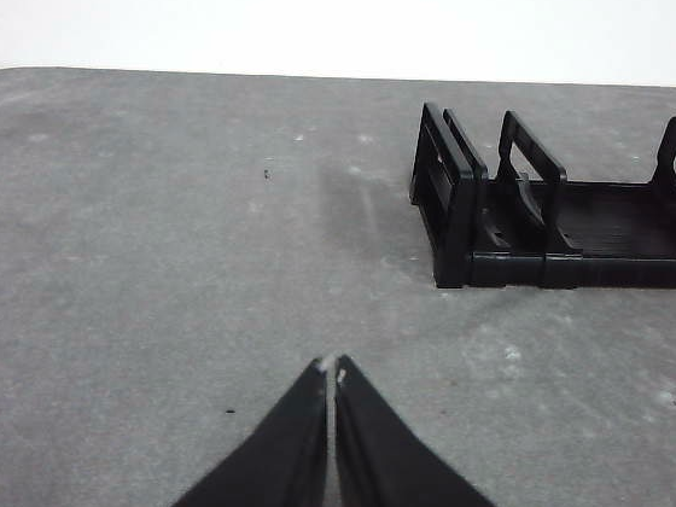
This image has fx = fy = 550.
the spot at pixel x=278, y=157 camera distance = 19.3 in
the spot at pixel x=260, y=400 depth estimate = 10.3 in
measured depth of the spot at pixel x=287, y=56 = 27.1 in
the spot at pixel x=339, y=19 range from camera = 26.4 in
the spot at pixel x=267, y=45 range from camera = 26.8 in
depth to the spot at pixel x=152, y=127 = 21.0 in
